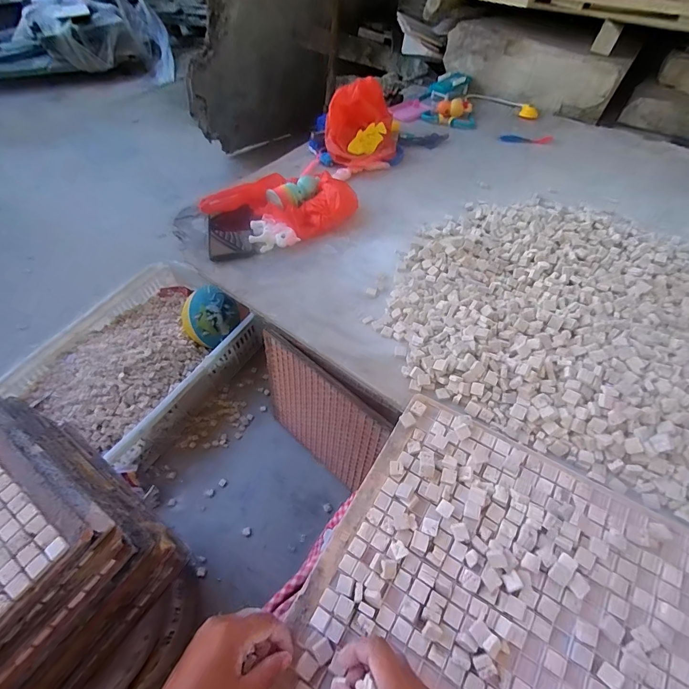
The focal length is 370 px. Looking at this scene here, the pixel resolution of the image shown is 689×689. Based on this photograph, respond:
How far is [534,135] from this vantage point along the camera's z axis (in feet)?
2.994

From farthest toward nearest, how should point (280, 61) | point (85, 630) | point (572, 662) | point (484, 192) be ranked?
point (280, 61), point (484, 192), point (85, 630), point (572, 662)

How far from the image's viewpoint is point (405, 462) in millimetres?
425

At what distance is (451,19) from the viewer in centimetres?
115.5

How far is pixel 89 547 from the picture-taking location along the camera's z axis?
358 millimetres

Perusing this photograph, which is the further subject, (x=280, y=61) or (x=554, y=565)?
(x=280, y=61)

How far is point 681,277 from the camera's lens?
555mm

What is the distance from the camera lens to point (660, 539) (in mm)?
359

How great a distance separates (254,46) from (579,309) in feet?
4.445

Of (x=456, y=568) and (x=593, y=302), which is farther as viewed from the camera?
(x=593, y=302)

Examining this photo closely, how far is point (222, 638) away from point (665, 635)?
376 mm

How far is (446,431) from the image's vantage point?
0.441m

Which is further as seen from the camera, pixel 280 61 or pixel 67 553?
pixel 280 61

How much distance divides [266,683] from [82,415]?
33.69 inches

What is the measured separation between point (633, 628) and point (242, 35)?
159.7 cm

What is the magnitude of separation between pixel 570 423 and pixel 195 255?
639 mm

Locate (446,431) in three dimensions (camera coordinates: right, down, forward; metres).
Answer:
(0.121, 0.103, 0.441)

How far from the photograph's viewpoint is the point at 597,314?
1.656ft

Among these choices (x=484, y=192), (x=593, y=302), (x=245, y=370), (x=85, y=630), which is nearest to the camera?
(x=85, y=630)

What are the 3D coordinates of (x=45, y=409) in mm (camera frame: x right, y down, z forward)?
(-778, 169, 965)

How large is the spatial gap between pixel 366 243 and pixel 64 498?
562 millimetres

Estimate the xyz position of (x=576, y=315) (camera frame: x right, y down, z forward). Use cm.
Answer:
(31.3, -4.0, 50.3)

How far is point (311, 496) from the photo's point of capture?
37.06 inches
